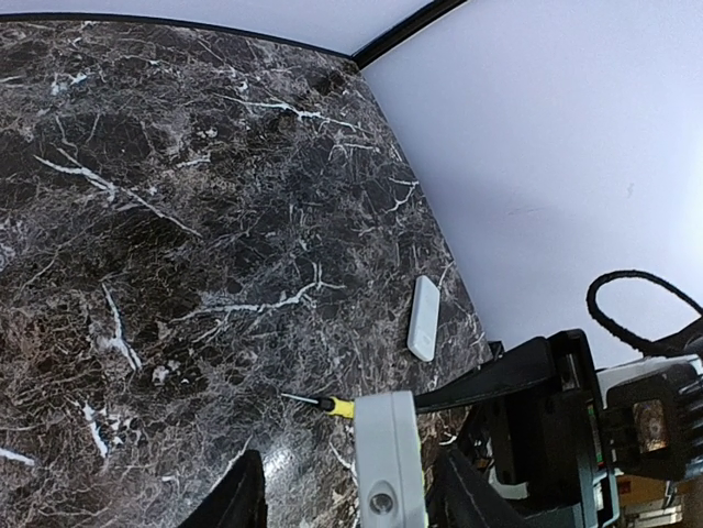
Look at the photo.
(1) Tell me the distance between the camera and the point at 274,162. I need it in centimeters. A rough figure will do. Just the number.
Solution: 44
(2) Which is the far one, the point at 561,308 or the point at 225,215?
Solution: point at 561,308
(3) The point at 159,328 and the point at 369,61: which one is nearer to the camera?
Solution: point at 159,328
